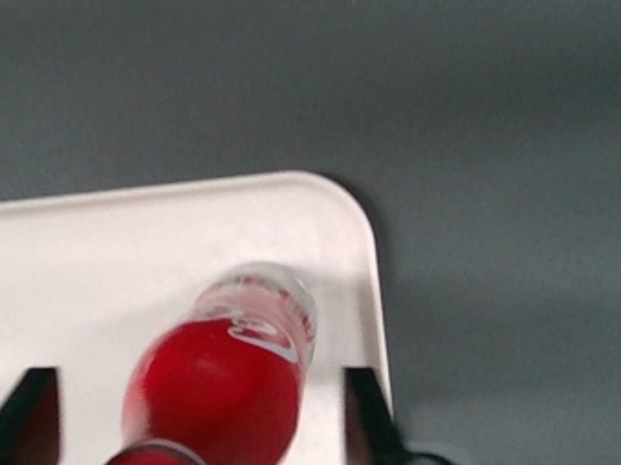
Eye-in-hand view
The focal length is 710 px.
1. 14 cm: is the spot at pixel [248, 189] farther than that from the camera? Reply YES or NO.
YES
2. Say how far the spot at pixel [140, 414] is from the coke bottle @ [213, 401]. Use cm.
1.9
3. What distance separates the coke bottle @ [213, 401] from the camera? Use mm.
181
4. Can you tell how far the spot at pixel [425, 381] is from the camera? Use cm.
31.7
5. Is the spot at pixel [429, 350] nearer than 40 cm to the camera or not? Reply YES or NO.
YES
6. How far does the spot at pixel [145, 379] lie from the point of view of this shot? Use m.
0.190
